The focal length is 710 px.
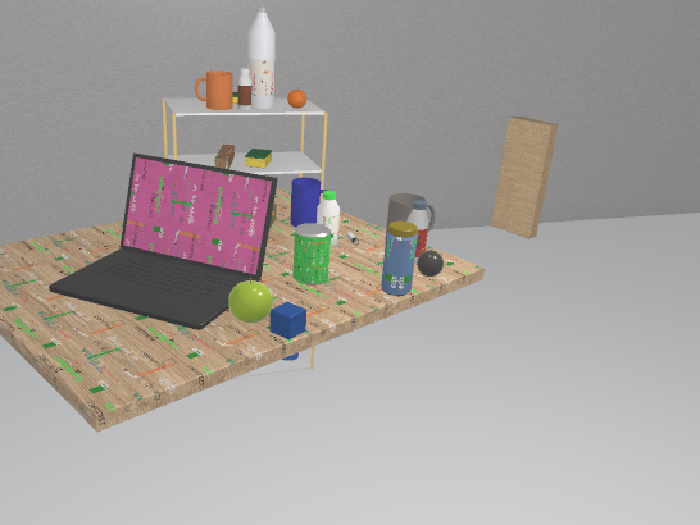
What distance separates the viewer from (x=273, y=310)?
1240 millimetres

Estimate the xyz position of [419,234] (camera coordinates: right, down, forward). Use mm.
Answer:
(152, -60, 1578)

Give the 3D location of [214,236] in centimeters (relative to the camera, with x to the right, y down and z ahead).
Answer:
(-27.8, -5.4, 146.4)

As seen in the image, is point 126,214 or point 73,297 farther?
point 126,214

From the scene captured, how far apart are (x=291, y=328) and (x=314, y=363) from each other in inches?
64.43

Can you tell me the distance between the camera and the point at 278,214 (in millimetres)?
1851

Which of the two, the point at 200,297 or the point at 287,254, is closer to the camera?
the point at 200,297

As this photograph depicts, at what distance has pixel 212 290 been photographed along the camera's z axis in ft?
4.510

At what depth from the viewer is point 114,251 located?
1518 millimetres

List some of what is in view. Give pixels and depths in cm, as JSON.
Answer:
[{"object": "laptop", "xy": [181, 242], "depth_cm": 148.8}, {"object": "can", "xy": [312, 254], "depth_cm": 142.9}, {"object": "ball", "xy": [430, 263], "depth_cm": 150.7}, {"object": "bottle", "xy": [330, 214], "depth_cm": 163.9}]

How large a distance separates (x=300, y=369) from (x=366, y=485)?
0.706m

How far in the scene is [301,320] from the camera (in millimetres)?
1252

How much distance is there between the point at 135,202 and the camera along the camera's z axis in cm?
152.2

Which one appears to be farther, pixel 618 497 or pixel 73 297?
pixel 618 497

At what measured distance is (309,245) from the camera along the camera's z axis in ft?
4.664

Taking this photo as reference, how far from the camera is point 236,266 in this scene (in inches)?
57.07

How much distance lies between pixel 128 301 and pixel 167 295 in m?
0.073

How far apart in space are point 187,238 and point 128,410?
525 mm
